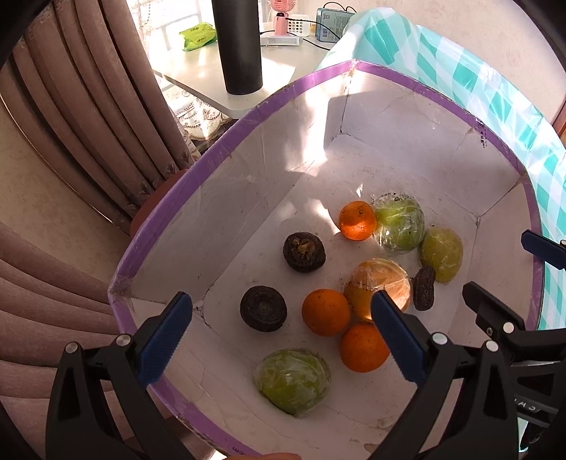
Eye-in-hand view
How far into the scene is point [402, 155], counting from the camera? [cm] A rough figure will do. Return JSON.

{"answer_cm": 25}

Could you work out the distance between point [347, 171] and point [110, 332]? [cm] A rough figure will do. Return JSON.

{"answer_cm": 42}

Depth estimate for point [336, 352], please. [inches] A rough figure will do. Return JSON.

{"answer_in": 7}

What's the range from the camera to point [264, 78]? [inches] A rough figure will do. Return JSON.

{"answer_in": 13}

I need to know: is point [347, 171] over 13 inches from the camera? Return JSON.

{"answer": false}

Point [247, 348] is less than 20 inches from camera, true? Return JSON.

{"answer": true}

